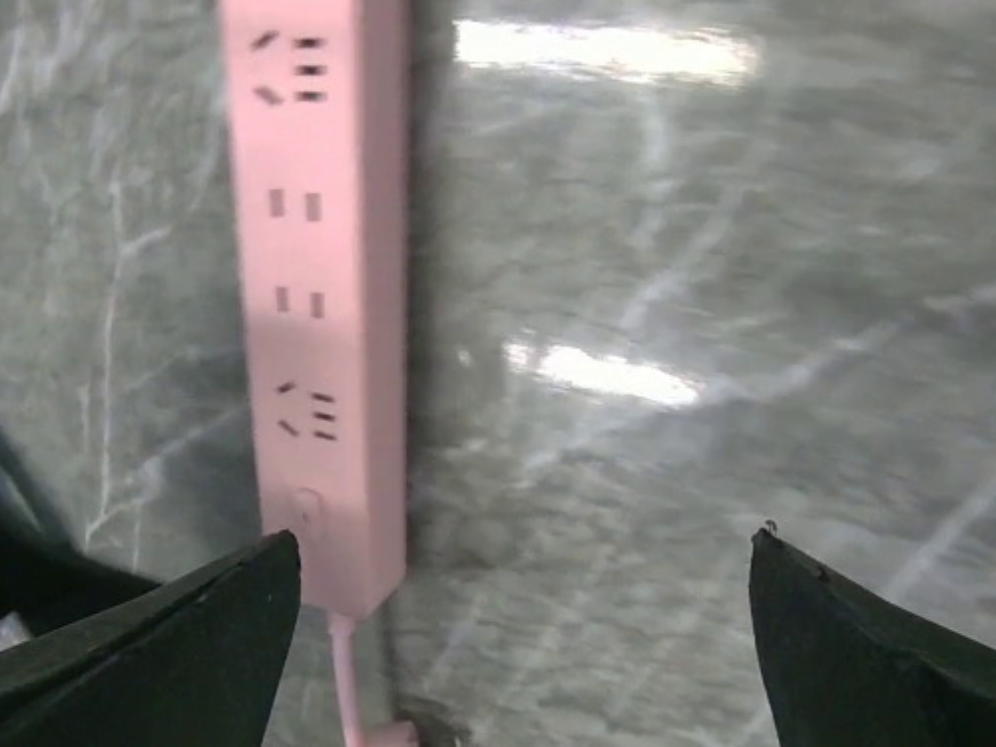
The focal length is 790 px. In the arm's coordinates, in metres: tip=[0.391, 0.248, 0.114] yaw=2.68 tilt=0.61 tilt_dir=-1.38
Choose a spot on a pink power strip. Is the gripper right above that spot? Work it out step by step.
Pink power strip: at (317, 50)
Spot straight below the gripper: (664, 398)
Gap right in the image ≈ -0.089 m
Gap up in the image ≈ 0.094 m
Image right, in the arm's axes = (cos(yaw), sin(yaw)) = (cos(2.68), sin(2.68)) = (-0.895, 0.445)
Image up, in the arm's axes = (-sin(yaw), cos(yaw)) = (-0.445, -0.895)
Move = gap right × image right + gap up × image up = -0.089 × (-0.895, 0.445) + 0.094 × (-0.445, -0.895) = (0.038, -0.124) m
New position = tip + move = (0.391, 0.248) + (0.038, -0.124) = (0.429, 0.124) m
Length of the move = √(0.038² + (-0.124)²) = 0.130 m
Lined up (within 0.02 m)? 0.130 ≥ 0.02, so no
